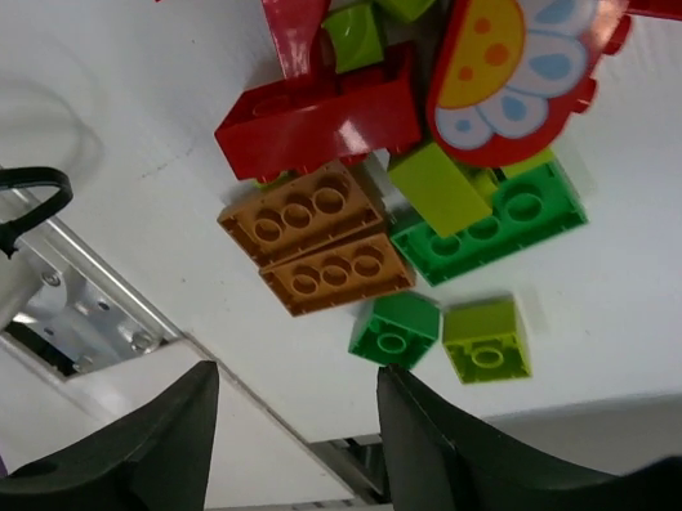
Q: How far do I need to slide sideways to line up with the light green brick at (355, 27)?
A: right: 0.7 inches
Q: Along the line the hand is pointing, how far ahead of the fingertips does the light green brick at (355, 27) lie?
A: 3.1 inches
